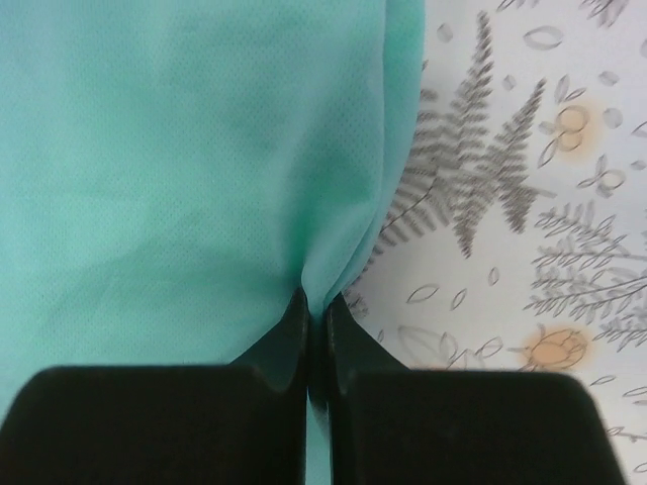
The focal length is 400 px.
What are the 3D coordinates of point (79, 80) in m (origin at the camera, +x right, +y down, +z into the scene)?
(-0.083, -0.057, 0.133)

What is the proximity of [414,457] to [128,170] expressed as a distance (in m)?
0.142

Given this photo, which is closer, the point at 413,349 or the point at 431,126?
the point at 431,126

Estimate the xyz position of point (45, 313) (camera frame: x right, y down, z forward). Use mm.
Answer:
(-111, 27, 158)

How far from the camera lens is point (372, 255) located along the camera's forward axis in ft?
0.484

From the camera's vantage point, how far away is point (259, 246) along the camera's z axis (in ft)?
0.475

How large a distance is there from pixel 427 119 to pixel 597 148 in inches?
2.19

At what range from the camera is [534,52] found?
0.399 feet

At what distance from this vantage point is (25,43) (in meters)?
0.131

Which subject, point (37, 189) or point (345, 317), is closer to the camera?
point (345, 317)

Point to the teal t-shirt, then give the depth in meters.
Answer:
(192, 152), 0.138 meters

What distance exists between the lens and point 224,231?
14.4cm

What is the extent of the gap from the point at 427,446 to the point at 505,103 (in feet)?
0.412

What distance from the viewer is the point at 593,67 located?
0.396 feet

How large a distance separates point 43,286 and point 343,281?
11.8 cm

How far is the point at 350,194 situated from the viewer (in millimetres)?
134

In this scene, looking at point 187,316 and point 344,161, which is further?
point 187,316

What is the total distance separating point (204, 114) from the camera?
0.134m
